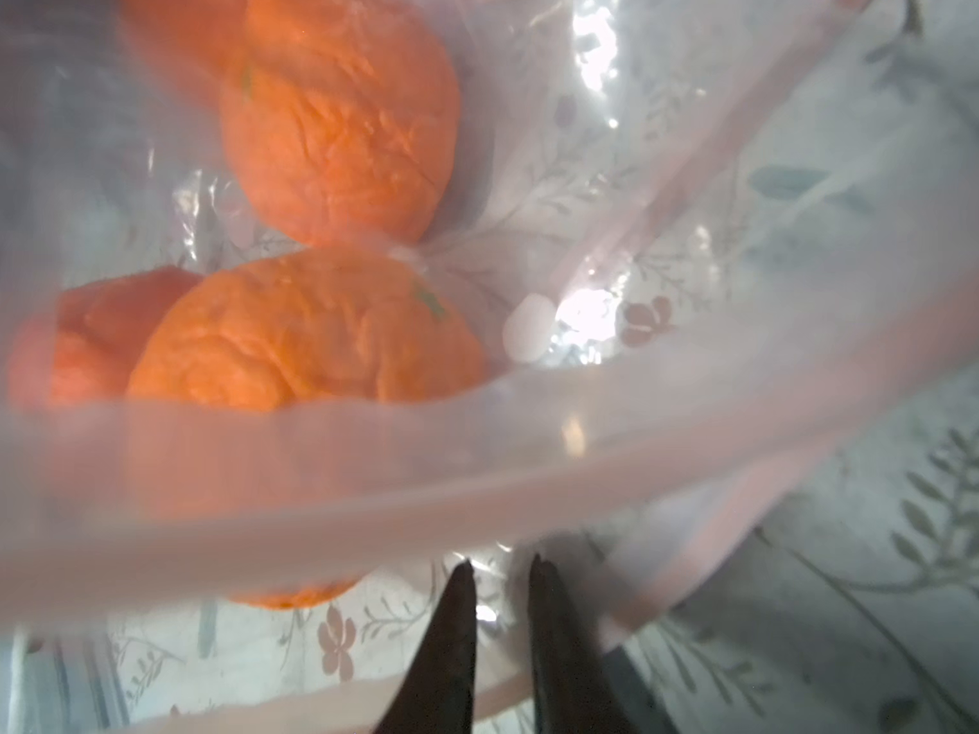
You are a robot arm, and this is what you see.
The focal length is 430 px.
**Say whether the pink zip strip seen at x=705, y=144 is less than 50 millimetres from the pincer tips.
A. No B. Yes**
A.

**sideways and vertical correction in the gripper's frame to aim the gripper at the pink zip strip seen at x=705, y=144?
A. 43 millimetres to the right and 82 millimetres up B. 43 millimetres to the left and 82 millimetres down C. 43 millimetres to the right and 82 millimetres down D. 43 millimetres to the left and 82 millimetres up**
A.

